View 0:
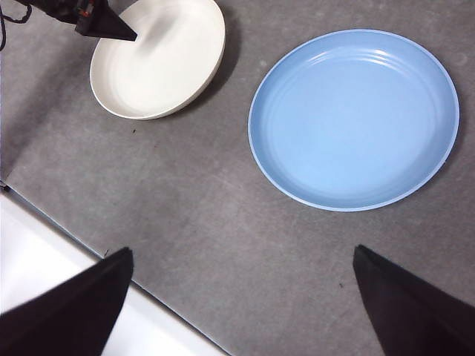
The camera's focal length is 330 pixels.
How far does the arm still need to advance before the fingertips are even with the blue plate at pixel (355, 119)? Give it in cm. 24.7 centimetres.
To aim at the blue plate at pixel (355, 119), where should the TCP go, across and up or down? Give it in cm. Right by 11.8 centimetres, up by 0.0 centimetres.
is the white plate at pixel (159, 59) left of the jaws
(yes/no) Yes.
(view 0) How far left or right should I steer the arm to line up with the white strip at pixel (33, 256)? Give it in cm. Left by 26.5 centimetres.
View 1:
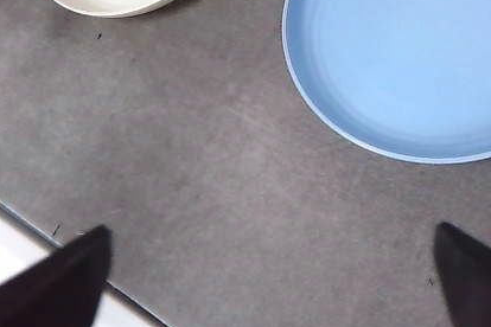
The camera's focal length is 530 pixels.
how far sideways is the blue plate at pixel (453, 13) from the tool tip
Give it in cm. Right by 11.8 centimetres.
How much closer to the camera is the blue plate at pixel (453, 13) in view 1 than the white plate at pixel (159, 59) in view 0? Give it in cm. 10.9 centimetres.
